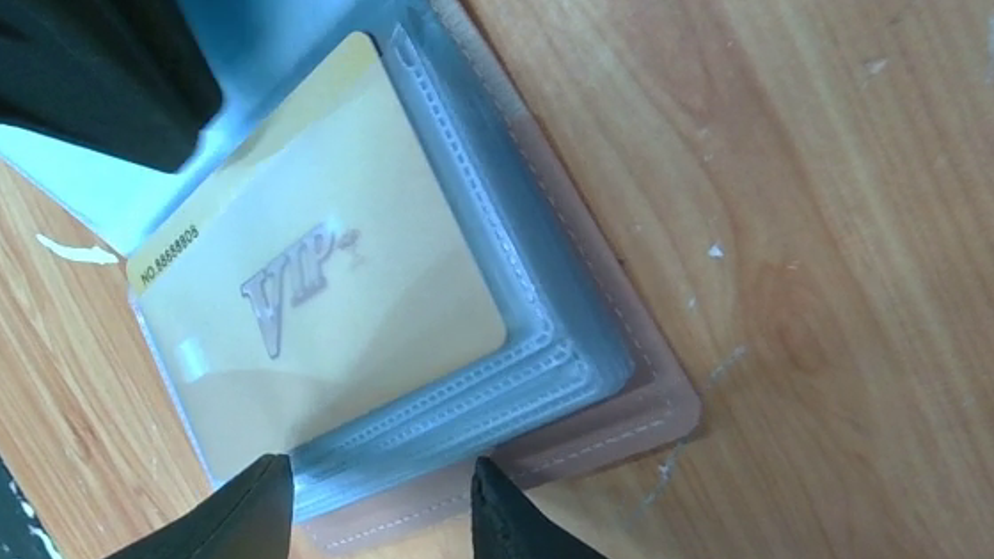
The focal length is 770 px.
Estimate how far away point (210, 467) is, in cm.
16.9
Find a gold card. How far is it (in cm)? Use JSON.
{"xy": [304, 277], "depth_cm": 13.6}
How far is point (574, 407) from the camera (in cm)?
11.8
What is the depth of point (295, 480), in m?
0.15
